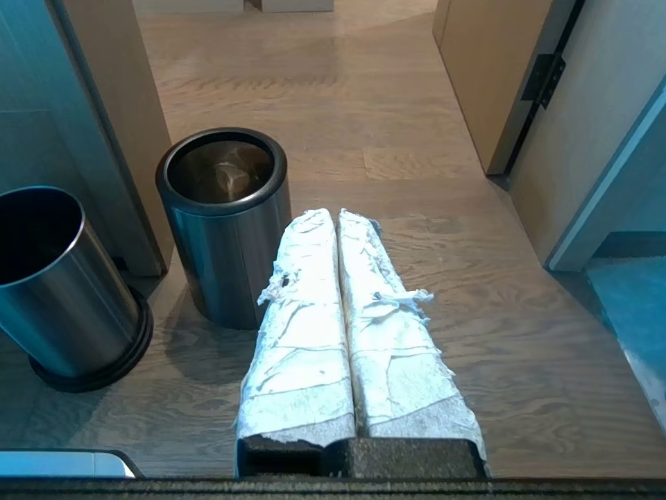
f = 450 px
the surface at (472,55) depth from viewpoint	1275 mm
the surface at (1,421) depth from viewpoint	723 mm
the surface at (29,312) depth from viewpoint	598 mm
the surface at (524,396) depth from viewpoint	801 mm
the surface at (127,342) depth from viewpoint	785 mm
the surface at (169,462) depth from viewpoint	700 mm
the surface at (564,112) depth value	910 mm
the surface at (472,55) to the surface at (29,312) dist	1233 mm
